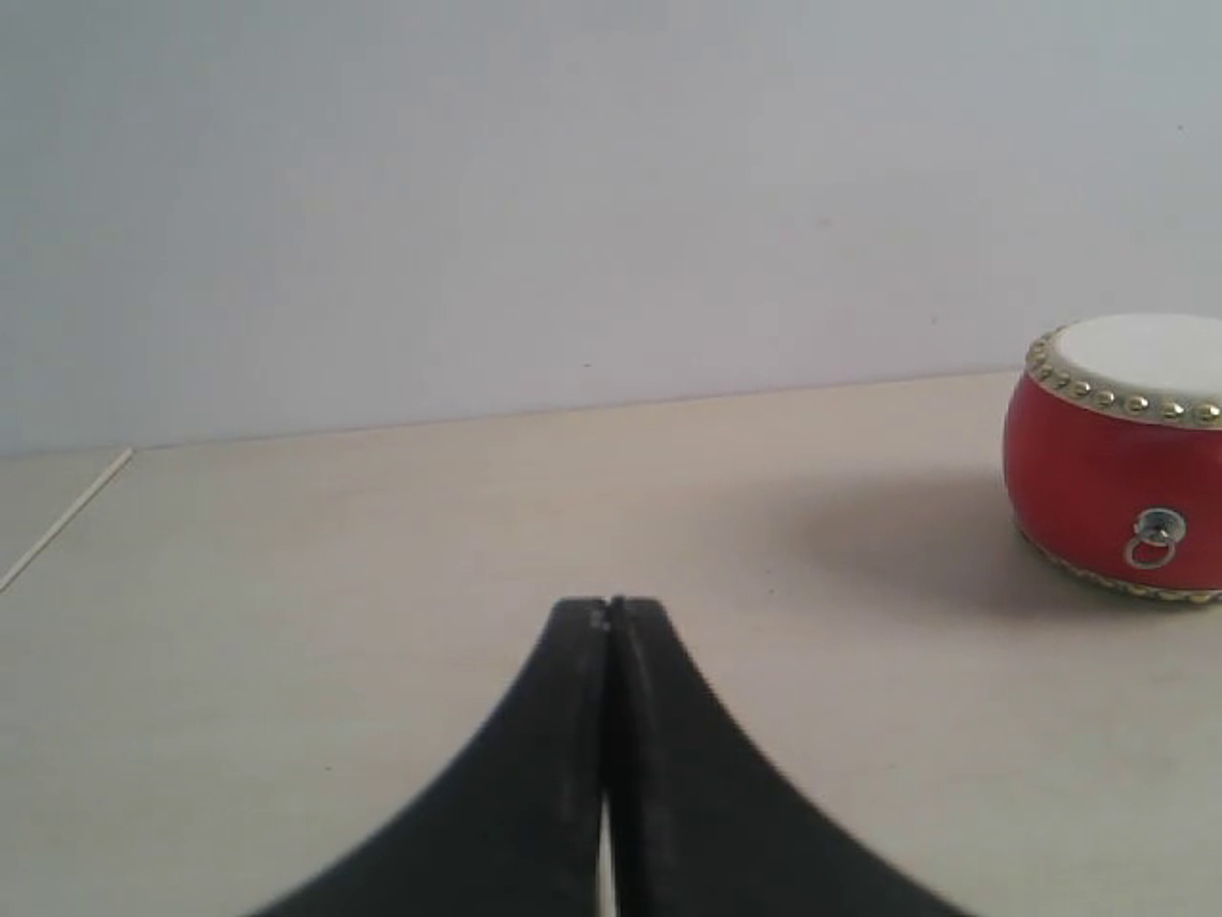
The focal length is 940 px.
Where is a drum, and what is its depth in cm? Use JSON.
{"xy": [1114, 419], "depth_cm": 40.7}
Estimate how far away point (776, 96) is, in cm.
61.2
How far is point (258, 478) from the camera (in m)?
0.659
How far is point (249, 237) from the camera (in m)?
0.649
